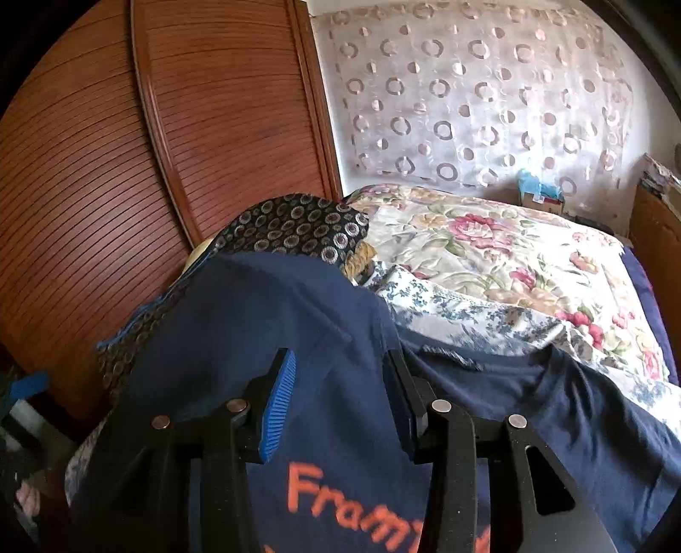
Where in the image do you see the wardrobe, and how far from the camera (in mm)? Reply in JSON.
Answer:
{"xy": [128, 169], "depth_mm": 474}

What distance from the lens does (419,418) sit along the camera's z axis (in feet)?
0.221

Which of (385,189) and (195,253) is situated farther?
(385,189)

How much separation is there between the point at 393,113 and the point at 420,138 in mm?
270

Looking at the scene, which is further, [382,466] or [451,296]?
[451,296]

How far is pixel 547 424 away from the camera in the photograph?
146 millimetres

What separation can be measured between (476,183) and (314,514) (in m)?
1.962

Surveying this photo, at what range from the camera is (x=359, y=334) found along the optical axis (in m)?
0.238

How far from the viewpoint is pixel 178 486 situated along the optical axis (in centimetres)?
4.5

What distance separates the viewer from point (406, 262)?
77.2 centimetres

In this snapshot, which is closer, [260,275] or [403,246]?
[260,275]

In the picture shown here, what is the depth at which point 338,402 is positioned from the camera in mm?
204

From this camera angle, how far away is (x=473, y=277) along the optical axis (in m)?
0.694

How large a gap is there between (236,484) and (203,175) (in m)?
0.831

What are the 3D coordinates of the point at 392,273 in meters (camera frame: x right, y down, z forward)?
(0.128, -0.044, 0.633)

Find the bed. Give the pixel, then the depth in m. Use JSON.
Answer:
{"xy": [510, 256], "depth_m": 0.761}

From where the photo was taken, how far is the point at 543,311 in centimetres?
55.1

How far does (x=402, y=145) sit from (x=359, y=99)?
48.5 cm

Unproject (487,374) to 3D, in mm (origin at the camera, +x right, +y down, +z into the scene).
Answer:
(132, 73, 200)
